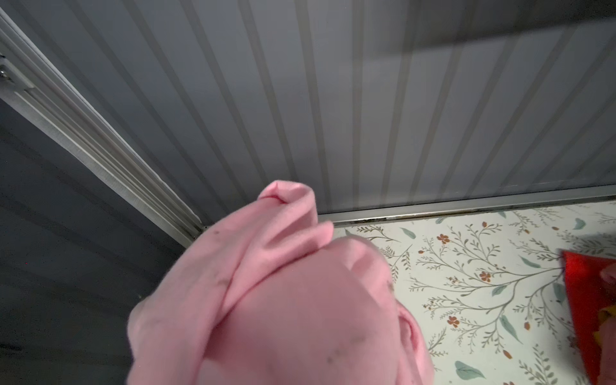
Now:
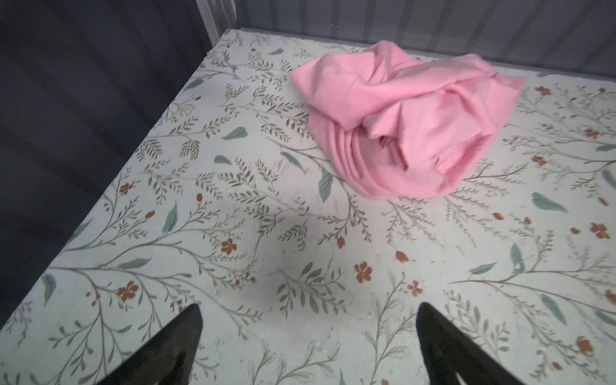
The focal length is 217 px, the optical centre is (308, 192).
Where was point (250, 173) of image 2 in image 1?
out of view
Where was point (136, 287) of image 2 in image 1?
out of view
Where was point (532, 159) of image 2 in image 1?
[448, 321]
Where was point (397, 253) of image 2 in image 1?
out of view
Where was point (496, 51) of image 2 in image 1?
[403, 200]
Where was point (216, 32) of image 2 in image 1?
[187, 240]
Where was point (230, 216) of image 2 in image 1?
out of view
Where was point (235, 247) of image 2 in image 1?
out of view
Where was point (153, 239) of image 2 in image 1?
out of view
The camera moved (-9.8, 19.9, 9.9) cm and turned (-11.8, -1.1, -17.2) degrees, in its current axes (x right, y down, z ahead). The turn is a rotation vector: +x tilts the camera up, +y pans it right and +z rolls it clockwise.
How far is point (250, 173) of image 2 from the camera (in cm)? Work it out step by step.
In image 1: out of view, so can't triangulate
Depth by eye ≈ 24.5 cm
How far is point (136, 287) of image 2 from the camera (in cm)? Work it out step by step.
In image 1: out of view, so can't triangulate
Depth by eye ≈ 19.3 cm
